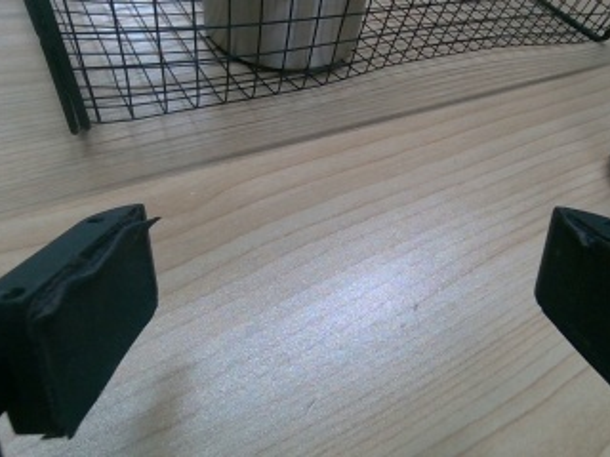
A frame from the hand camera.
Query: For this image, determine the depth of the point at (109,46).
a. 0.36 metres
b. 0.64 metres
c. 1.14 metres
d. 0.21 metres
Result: d
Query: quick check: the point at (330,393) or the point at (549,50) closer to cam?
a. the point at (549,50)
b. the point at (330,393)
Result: b
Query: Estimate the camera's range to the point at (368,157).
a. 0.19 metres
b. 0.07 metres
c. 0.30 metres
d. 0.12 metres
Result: a
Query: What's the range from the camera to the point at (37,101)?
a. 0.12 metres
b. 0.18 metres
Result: b
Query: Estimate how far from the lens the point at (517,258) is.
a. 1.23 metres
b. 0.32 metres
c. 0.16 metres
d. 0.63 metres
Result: c
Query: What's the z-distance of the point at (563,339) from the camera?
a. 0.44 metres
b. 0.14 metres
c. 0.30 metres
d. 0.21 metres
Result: b
